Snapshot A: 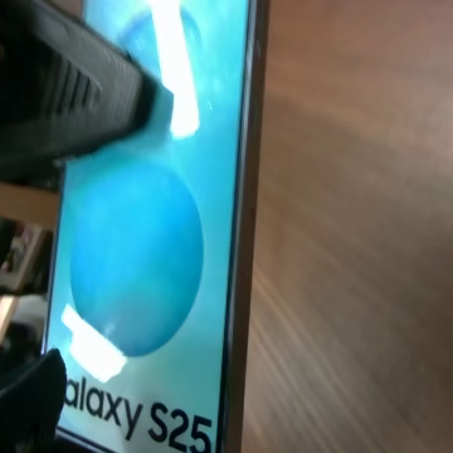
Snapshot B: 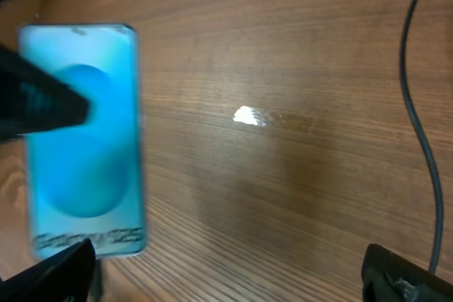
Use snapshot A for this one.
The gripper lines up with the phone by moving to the left.
